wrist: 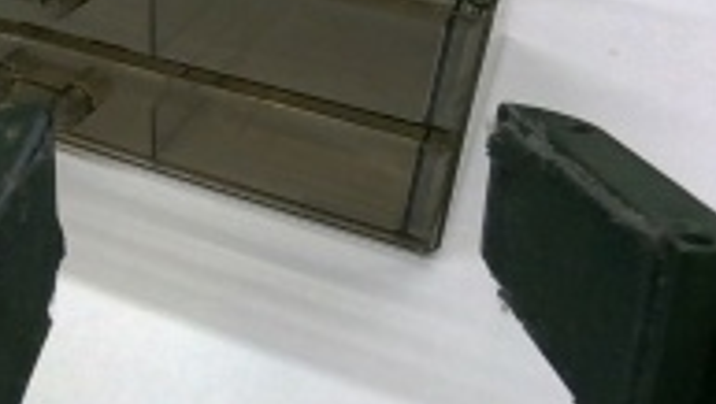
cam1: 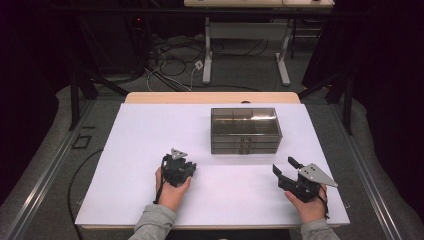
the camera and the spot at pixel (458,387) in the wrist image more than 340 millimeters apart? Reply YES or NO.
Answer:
NO
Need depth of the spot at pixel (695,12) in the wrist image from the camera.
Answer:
~348 millimeters
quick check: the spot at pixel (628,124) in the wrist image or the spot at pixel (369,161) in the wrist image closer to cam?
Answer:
The spot at pixel (369,161) in the wrist image
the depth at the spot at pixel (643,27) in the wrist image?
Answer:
~333 millimeters
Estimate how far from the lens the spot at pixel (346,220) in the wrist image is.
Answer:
~216 millimeters
